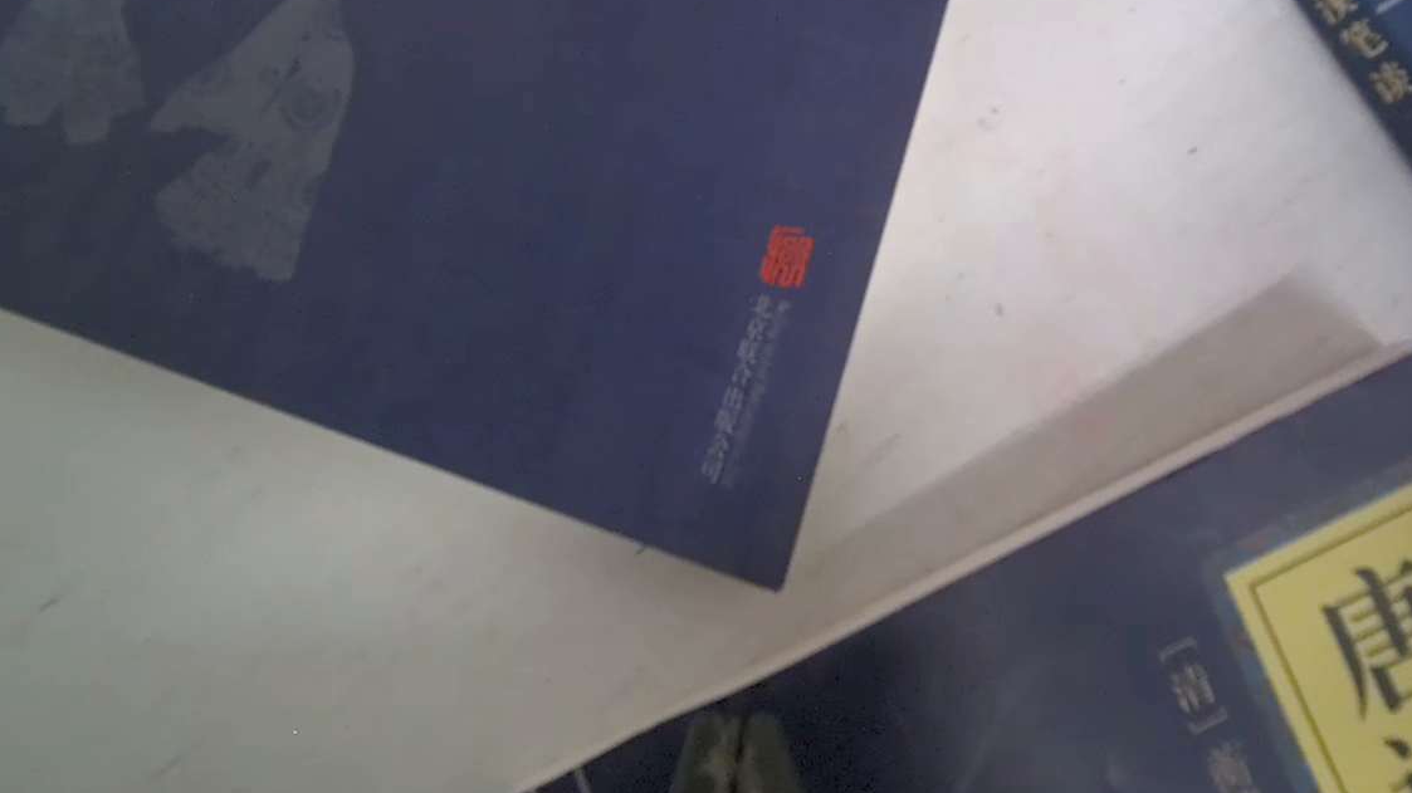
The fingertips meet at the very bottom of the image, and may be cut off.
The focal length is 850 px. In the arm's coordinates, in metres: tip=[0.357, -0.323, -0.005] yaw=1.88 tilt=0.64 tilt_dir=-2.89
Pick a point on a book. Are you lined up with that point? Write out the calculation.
Book: at (397, 81)
Where the gripper would land if lowered vertically: (744, 746)
Gap right in the picture ≈ -0.044 m
Gap up in the picture ≈ 0.076 m
Picture right, in the arm's axes = (cos(yaw), sin(yaw)) = (cos(1.88), sin(1.88)) = (-0.304, 0.953)
Picture up, in the arm's axes = (-sin(yaw), cos(yaw)) = (-0.953, -0.304)
Move = gap right * picture right + gap up * picture up = -0.044 * (-0.304, 0.953) + 0.076 * (-0.953, -0.304) = (-0.059, -0.065) m
Goal = tip + move = (0.357, -0.323) + (-0.059, -0.065) = (0.298, -0.388) m
Length of the move = sqrt((-0.059)^2 + (-0.065)^2) = 0.088 m
Lined up (within 0.02 m)? 0.088 >= 0.02, so no
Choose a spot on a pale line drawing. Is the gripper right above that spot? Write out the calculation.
Pale line drawing: at (272, 96)
Where the gripper would land if lowered vertically: (744, 746)
Gap right in the picture ≈ -0.059 m
Gap up in the picture ≈ 0.074 m
Picture right, in the arm's axes = (cos(yaw), sin(yaw)) = (cos(1.88), sin(1.88)) = (-0.304, 0.953)
Picture up, in the arm's axes = (-sin(yaw), cos(yaw)) = (-0.953, -0.304)
Move = gap right * picture right + gap up * picture up = -0.059 * (-0.304, 0.953) + 0.074 * (-0.953, -0.304) = (-0.053, -0.079) m
Goal = tip + move = (0.357, -0.323) + (-0.053, -0.079) = (0.304, -0.402) m
Length of the move = sqrt((-0.053)^2 + (-0.079)^2) = 0.095 m
Lined up (within 0.02 m)? 0.095 >= 0.02, so no
